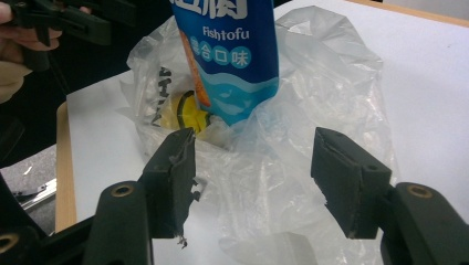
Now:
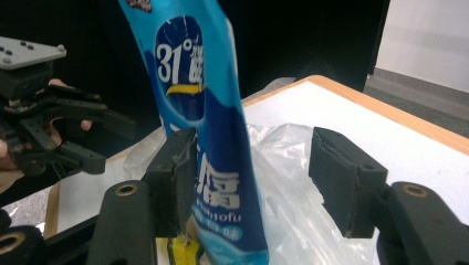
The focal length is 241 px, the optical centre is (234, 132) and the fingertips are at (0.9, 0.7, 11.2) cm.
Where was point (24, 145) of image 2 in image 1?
[28, 3]
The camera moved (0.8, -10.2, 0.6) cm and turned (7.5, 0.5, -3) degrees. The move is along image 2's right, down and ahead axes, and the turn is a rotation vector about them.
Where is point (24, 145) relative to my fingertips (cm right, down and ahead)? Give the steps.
Same point in image 1: (28, 3)
Lens distortion: small
Corrected for the turn = (28, 3) rotated by (-7.5, -0.5, 3) degrees = (43, 31)
Shift in y = 31 − 145 = -114 px
Pixels from centre = 31 − 132 = -101 px
Depth = (focal length × move down − pixels from centre × move ahead) ÷ shift = (241 × (-10.2) − (-101) × 0.6) ÷ (-114) = (-2458.2 − (-60.6)) ÷ (-114) = -2397.6 ÷ (-114) = 21.0 cm
Right of the camera = (x − centre x) × depth ÷ focal length = (24 − 234) × 21.0 ÷ 241 = -18.3 cm
Down from the camera = (y − centre y) × depth ÷ focal length = (145 − 132) × 21.0 ÷ 241 = 1.1 cm
Offset = (right, down, depth) − fingertips = (-18.3, 1.1, 21.0) − (0.9, 0.7, 11.2) = (-19.2, 0.4, 9.8) cm
Is that point where the fingertips would close? no
